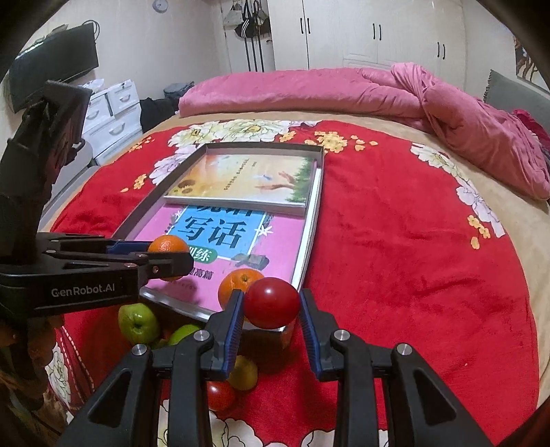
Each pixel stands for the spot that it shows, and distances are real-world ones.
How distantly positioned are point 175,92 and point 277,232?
2.234 metres

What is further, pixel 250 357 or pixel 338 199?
pixel 338 199

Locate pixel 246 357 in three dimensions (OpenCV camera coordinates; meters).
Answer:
(-0.019, 0.088, 0.142)

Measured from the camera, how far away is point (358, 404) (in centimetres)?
4.4

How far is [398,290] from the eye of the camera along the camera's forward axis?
0.551 ft

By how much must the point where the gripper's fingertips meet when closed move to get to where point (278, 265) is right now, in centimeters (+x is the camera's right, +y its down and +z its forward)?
(0.5, -1.3, 7.1)

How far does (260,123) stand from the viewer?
0.458 meters

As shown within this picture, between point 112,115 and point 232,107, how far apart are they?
3.451 ft

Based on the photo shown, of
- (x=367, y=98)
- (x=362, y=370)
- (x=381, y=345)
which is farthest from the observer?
(x=367, y=98)

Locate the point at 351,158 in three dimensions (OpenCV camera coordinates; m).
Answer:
(0.132, -0.137, 0.315)

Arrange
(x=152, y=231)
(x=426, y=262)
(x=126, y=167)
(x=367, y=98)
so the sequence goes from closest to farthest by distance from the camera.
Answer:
1. (x=426, y=262)
2. (x=152, y=231)
3. (x=126, y=167)
4. (x=367, y=98)

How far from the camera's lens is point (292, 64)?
182.3 cm

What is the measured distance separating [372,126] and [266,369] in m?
0.597

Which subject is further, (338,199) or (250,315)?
(338,199)

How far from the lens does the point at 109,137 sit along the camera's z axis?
96.0cm

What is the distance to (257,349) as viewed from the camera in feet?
0.484

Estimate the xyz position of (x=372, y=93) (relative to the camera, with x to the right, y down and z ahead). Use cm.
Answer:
(31.8, -47.0, 49.5)

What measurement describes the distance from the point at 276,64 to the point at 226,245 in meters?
2.672

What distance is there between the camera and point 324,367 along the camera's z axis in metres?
0.065

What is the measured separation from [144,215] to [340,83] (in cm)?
70.8

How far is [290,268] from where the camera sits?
0.645ft

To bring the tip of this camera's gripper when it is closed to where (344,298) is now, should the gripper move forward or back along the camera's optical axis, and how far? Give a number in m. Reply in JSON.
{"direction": "forward", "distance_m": 0.038}

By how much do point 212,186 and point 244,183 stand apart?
4.7 centimetres

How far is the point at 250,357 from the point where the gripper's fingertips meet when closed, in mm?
58

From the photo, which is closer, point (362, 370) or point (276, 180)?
point (362, 370)

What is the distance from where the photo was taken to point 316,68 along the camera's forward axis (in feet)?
5.871

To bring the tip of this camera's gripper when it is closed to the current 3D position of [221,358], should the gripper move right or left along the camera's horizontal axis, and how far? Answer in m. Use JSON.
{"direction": "left", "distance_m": 0.020}
